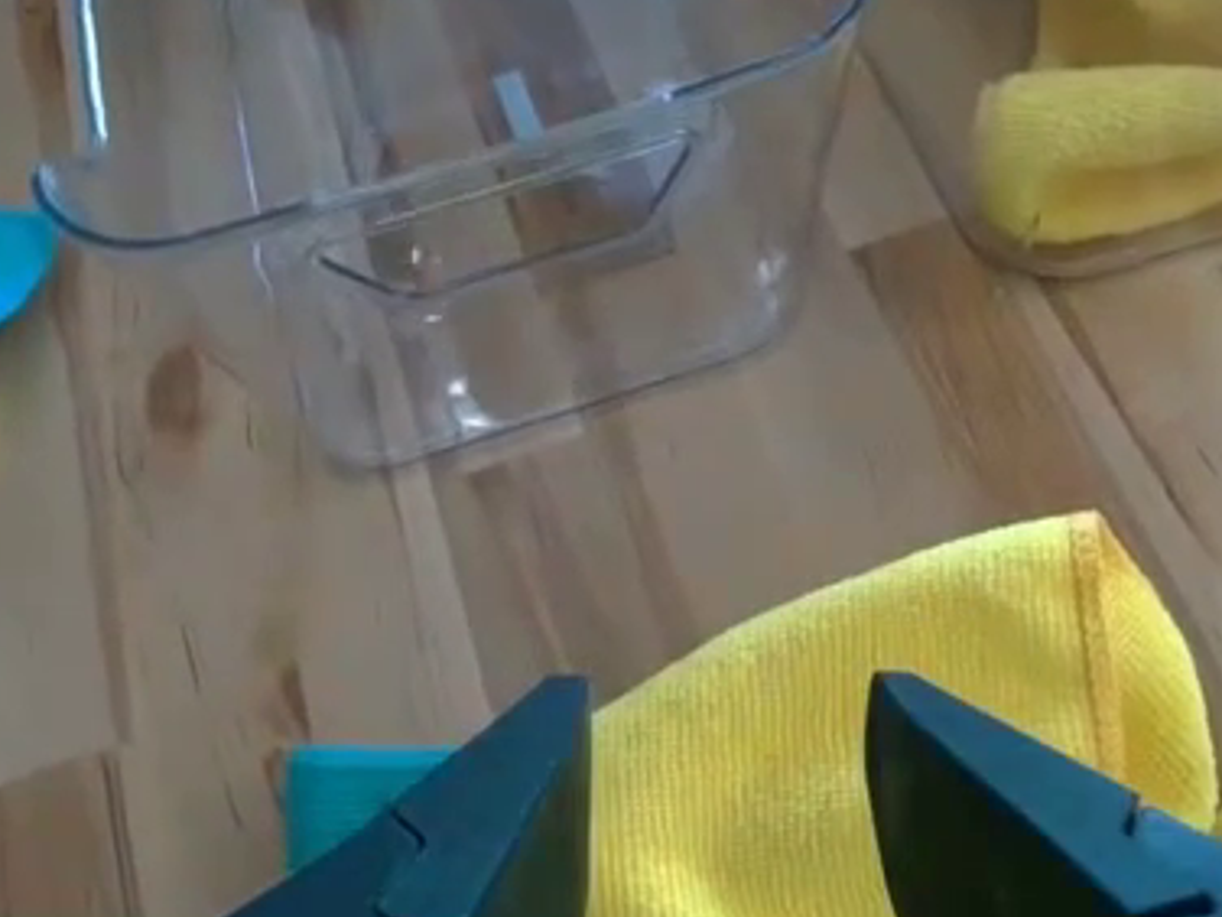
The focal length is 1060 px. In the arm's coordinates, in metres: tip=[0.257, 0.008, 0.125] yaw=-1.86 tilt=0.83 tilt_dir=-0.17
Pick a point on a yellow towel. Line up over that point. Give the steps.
Yellow towel: pixel (794, 772)
Spot straight below the gripper: (764, 877)
Offset right in the picture ≈ 0.007 m
Offset up in the picture ≈ 0.019 m
Picture right, in the arm's axes = (cos(yaw), sin(yaw)) = (cos(-1.86), sin(-1.86)) = (-0.285, -0.958)
Picture up, in the arm's axes = (-sin(yaw), cos(yaw)) = (0.958, -0.285)
Move = offset right * picture right + offset up * picture up = 0.007 * (-0.285, -0.958) + 0.019 * (0.958, -0.285) = (0.016, -0.012) m
Goal = tip + move = (0.257, 0.008) + (0.016, -0.012) = (0.273, -0.004) m
Distance to move = sqrt(0.016^2 + (-0.012)^2) = 0.02000 m
Already lined up (within 0.02 m)? 0.02000 >= 0.02, so no
